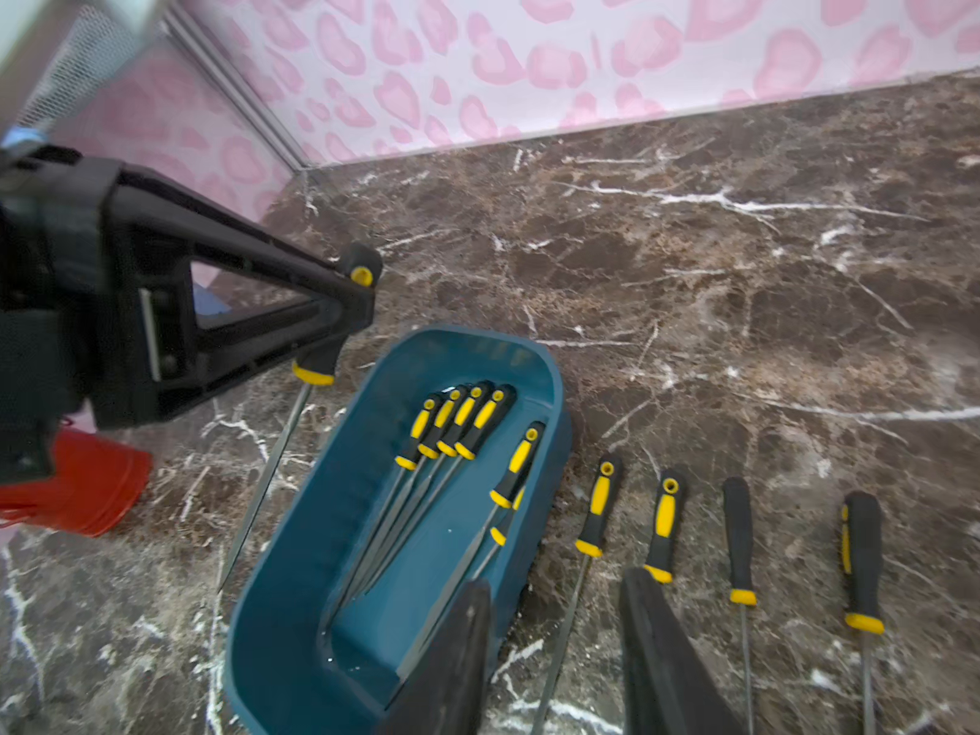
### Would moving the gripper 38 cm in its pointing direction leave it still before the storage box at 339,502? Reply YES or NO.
NO

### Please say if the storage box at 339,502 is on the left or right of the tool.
Left

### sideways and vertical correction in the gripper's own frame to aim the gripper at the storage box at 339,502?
Left by 15.2 cm / down by 13.1 cm

